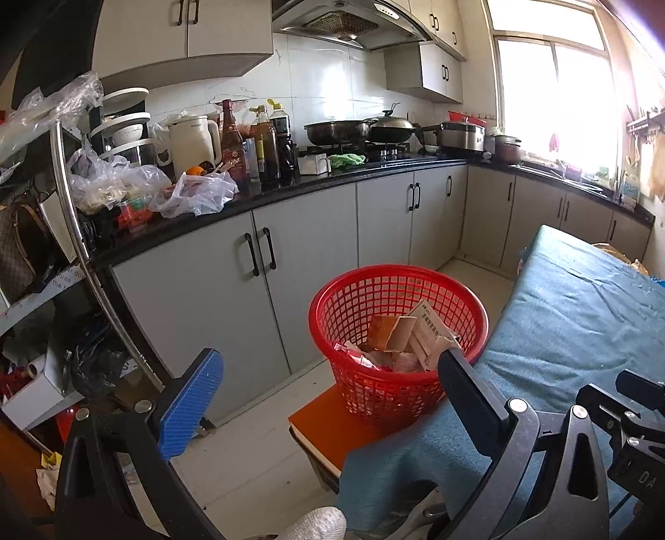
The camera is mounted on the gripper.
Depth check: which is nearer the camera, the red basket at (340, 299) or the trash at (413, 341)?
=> trash
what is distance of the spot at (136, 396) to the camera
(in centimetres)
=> 67.6
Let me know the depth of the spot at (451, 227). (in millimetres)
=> 1524
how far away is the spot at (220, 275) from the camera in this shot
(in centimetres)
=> 62.2
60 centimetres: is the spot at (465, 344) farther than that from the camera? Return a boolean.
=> False
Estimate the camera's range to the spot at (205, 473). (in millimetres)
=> 630
